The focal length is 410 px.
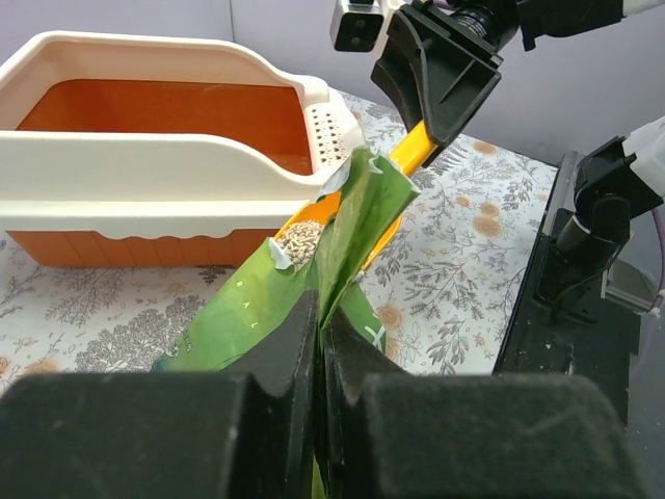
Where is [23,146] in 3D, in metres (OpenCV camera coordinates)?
(-0.237, -0.084, 0.316)

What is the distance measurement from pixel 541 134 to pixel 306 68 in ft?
1.605

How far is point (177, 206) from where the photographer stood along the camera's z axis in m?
0.358

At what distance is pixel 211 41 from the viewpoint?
0.487m

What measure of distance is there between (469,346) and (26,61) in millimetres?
546

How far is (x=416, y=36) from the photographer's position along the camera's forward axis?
1.049 ft

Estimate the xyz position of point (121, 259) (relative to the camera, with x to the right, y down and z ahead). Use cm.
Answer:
(-21.0, 0.6, 41.9)

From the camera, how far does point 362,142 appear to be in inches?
18.18

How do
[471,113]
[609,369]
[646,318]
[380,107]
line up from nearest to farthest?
[471,113] → [609,369] → [646,318] → [380,107]

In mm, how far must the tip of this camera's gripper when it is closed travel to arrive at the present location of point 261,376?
77

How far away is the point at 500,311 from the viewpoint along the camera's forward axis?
0.456 metres

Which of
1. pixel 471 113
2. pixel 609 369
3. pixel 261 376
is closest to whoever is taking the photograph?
pixel 261 376

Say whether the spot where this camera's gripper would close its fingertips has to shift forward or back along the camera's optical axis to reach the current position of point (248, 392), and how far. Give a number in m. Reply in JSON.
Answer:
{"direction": "back", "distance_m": 0.117}

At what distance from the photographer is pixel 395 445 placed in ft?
0.098

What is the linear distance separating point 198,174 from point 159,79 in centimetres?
25.5

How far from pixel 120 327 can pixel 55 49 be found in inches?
13.12

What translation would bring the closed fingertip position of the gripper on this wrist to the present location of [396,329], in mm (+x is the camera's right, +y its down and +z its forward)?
(77, 61, 276)

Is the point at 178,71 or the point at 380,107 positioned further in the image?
the point at 380,107

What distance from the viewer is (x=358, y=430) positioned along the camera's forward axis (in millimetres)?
38

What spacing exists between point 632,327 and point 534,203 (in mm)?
223

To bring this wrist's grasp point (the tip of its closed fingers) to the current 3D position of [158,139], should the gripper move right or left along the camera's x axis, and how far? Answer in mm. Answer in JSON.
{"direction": "left", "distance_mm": 133}

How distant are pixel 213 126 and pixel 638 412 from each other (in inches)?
23.32

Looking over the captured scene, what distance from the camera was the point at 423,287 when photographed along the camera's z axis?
0.470 m

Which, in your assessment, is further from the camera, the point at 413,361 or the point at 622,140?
the point at 622,140

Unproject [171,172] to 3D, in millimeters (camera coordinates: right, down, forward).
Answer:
(-130, -69, 346)

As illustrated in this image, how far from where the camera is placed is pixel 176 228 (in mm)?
357

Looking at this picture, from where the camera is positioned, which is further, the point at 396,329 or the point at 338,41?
the point at 396,329
